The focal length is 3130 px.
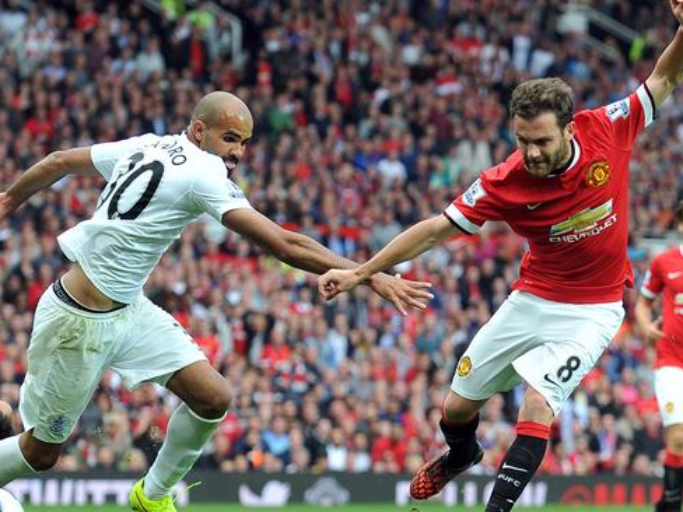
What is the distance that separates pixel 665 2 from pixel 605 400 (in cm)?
2399

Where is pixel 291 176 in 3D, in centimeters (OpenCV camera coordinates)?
(-72, -114, 4512)

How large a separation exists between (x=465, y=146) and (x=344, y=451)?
13629mm

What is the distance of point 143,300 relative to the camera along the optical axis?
19.2m

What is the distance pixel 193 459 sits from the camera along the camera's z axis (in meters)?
19.4

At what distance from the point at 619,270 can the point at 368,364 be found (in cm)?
1993

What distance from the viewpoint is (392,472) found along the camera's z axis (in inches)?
1389

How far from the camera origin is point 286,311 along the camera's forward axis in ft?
131

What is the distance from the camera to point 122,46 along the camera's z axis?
4772 centimetres

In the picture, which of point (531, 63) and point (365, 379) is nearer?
point (365, 379)

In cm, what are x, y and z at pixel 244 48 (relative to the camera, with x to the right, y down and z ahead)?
(-161, -345, 5196)

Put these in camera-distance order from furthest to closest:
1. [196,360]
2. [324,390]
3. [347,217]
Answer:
[347,217] → [324,390] → [196,360]

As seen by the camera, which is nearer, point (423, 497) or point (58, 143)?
point (423, 497)

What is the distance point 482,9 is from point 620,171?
1518 inches

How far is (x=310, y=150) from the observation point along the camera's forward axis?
4672cm

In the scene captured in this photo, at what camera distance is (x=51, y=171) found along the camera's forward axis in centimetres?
1942

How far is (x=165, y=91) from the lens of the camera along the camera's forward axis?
46791 millimetres

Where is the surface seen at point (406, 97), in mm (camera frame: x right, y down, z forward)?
(1071, -2614, 51574)

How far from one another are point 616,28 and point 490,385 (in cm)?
4250

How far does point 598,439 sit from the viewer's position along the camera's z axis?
1519 inches

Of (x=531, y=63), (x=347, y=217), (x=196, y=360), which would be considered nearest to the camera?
(x=196, y=360)

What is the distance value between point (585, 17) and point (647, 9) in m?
1.28

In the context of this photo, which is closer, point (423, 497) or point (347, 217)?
point (423, 497)
